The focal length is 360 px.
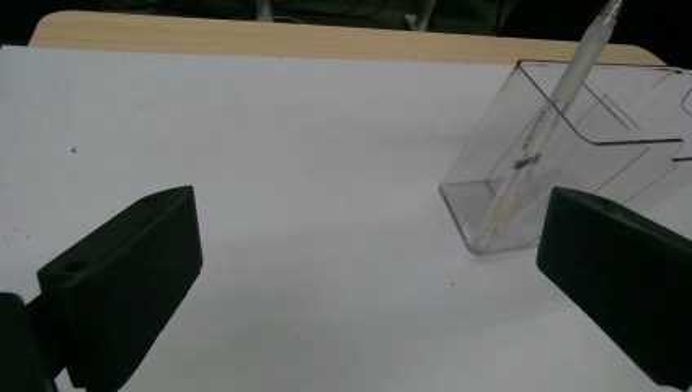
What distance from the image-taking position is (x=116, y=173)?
21.2 centimetres

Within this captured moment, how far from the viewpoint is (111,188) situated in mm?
206

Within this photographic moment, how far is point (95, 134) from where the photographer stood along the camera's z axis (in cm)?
22.7

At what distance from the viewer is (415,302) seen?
19.9 centimetres

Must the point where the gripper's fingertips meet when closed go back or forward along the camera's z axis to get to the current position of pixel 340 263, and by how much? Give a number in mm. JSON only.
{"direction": "forward", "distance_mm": 93}

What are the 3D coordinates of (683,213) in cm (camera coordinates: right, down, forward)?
(28.1, 1.4, 29.3)

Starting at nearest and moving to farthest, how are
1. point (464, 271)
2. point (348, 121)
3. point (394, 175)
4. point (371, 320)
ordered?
point (371, 320), point (464, 271), point (394, 175), point (348, 121)

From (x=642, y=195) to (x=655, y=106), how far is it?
0.067 m

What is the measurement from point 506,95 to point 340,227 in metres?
0.119

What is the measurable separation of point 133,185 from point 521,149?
220mm

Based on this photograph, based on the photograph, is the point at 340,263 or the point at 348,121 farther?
the point at 348,121

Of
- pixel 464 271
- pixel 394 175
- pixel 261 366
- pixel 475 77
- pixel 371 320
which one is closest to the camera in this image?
pixel 261 366

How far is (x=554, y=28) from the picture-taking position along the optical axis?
118.2cm

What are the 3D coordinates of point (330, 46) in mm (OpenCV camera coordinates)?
(-17, -161, 380)

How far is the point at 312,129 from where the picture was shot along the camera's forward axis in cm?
26.8

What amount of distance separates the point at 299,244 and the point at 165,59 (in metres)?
0.197

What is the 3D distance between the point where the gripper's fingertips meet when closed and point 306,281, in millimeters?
100

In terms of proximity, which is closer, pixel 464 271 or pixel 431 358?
pixel 431 358

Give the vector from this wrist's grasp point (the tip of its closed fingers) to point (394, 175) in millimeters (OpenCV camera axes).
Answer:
(25, -17, 144)

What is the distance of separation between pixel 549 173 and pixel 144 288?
0.566ft

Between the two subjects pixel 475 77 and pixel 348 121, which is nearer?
pixel 348 121

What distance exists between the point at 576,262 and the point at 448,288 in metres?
0.127

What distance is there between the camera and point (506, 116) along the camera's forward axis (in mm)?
188

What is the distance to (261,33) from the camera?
36.9 centimetres

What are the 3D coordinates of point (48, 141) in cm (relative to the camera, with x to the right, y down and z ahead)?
(-18.3, -3.4, 21.6)

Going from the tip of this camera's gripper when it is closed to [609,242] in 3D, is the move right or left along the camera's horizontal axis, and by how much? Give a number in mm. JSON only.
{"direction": "right", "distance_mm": 49}

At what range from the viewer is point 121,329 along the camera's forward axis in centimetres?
6.0
